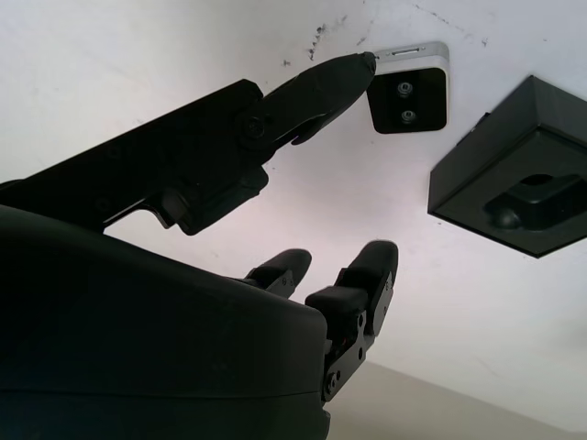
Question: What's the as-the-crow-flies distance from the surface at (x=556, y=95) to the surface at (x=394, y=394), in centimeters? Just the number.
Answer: 83.1

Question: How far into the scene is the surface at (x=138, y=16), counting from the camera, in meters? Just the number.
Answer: 0.213

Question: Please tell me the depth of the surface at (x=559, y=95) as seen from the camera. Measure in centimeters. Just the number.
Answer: 17.5

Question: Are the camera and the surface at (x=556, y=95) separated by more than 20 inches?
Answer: no

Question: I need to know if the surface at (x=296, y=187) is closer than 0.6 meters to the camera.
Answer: yes

